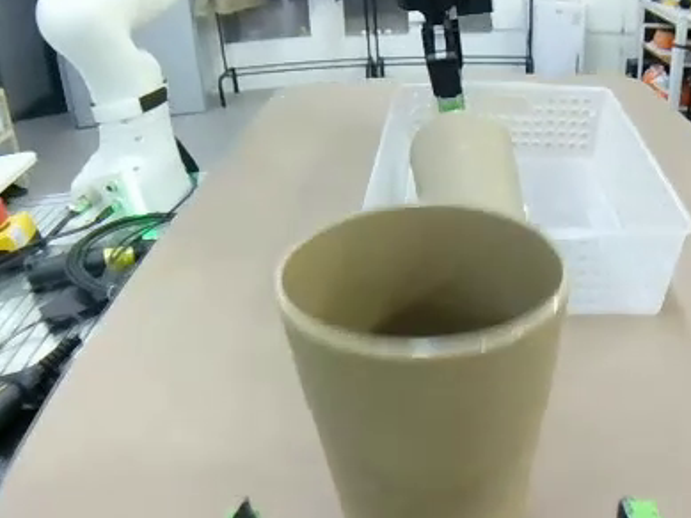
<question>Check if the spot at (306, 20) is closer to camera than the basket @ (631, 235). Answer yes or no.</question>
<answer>no</answer>
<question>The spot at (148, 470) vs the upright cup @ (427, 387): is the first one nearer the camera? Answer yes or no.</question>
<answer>no</answer>
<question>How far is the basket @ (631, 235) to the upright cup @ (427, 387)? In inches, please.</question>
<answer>Roughly 10.3 in in a straight line.</answer>
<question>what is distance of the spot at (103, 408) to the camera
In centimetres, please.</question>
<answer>The camera is 38.4 cm from the spot at (103, 408).</answer>
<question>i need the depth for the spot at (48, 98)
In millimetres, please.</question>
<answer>4592 mm, roughly.</answer>
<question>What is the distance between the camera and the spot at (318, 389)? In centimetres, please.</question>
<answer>About 17.7 cm.</answer>
